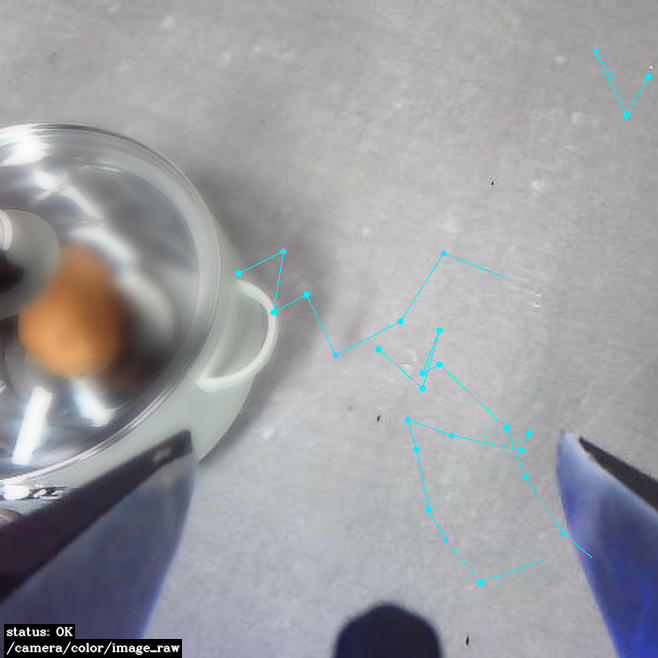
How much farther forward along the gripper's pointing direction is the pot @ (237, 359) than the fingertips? 248 mm.
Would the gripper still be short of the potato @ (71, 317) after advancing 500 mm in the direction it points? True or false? False.
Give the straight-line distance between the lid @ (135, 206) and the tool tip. 367 mm.
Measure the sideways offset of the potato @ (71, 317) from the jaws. 199 mm to the left.
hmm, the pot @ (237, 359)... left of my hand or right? Left.
